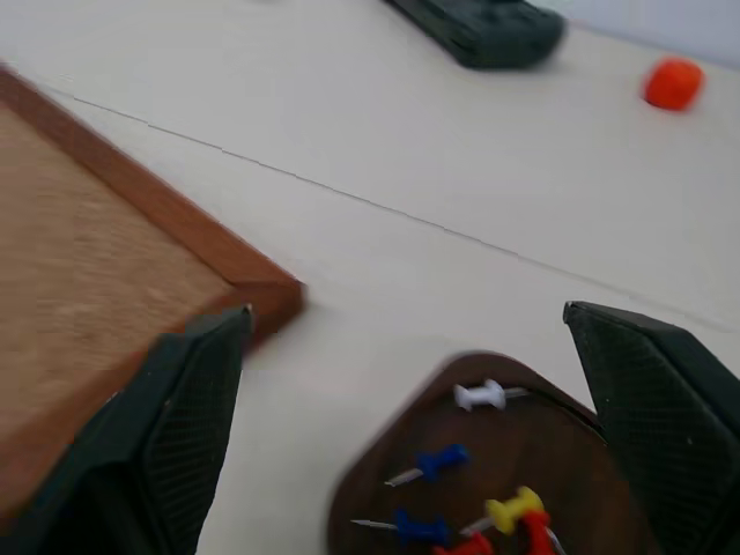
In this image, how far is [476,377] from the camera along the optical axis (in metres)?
0.197

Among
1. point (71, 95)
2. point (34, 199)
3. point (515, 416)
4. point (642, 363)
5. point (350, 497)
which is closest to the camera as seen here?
point (642, 363)

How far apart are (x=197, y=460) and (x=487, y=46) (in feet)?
1.337

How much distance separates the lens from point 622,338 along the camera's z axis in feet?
0.265

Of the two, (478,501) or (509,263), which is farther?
(509,263)

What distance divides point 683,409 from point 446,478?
0.120 meters

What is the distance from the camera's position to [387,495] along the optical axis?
0.161m

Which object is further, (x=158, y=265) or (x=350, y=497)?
(x=158, y=265)

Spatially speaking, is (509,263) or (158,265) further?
(509,263)

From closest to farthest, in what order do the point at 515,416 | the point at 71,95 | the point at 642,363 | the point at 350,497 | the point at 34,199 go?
the point at 642,363
the point at 350,497
the point at 515,416
the point at 34,199
the point at 71,95

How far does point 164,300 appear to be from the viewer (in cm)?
19.6

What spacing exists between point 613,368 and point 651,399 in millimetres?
12

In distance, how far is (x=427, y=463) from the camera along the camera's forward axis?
172mm

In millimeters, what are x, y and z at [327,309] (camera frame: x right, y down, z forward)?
(-17, 15, 214)

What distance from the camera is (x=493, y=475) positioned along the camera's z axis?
0.173 m

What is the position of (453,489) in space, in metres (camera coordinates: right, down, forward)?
(0.033, 0.079, 0.168)

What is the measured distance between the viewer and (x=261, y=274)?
0.680ft

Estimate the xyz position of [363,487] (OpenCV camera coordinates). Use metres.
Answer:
(0.000, 0.075, 0.162)

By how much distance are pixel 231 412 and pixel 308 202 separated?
7.34 inches

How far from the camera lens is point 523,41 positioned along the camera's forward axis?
395 mm

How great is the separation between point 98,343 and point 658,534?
0.188m

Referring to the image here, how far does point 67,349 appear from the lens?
17.7cm
